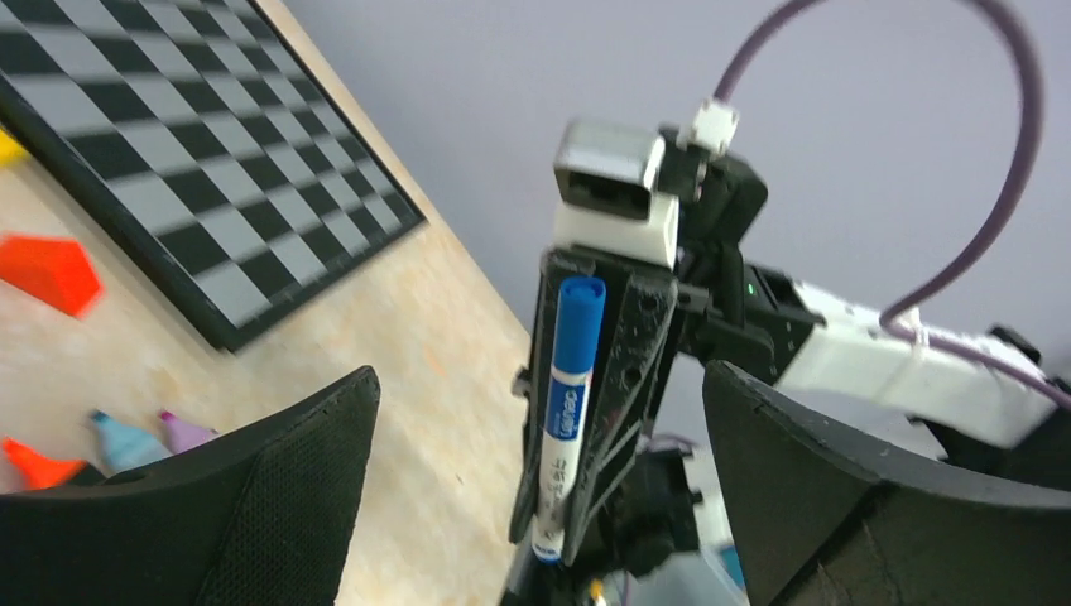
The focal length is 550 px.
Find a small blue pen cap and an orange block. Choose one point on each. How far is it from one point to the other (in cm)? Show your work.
Small blue pen cap: at (581, 297), depth ≈ 18.0 cm
Orange block: at (46, 268), depth ≈ 27.1 cm
Difference in the image plane ≈ 26.3 cm
Depth difference = 27.1 − 18.0 = 9.1 cm
Straight-line distance = √(difference in the image plane² + depth difference²) = √(26.3² + 9.1²) = 27.8 cm
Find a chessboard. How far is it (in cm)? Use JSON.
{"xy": [168, 107], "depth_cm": 38.7}
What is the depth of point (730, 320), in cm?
32.1
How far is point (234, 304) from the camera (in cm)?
34.8
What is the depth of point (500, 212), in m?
0.75
